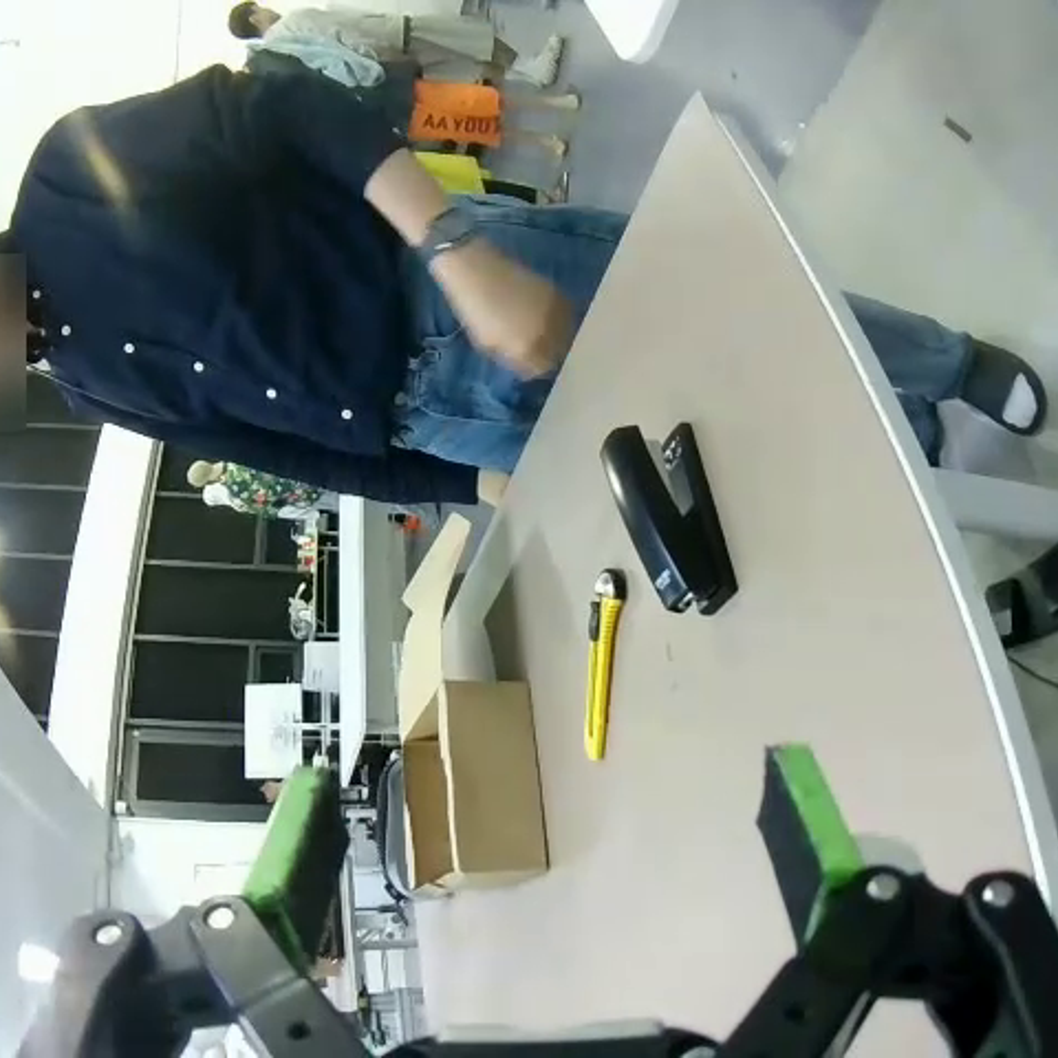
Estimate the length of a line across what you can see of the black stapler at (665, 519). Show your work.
Real size ~ 5.4 cm
Edges: (629, 531), (716, 505)
Apparent size = sqrt((716 - 629)**2 + (531 - 505)**2) = 91 px
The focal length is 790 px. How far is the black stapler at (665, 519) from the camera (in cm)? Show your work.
Depth = focal length * real size / apparent size = 790 * 5.4 / 91 = 46.9 cm
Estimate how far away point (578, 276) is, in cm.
84.6
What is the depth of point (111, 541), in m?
6.200
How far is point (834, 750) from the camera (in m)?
0.337
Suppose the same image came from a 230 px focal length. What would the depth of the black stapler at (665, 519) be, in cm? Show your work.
Depth = focal length * real size / apparent size = 230 * 5.4 / 91 = 13.6 cm
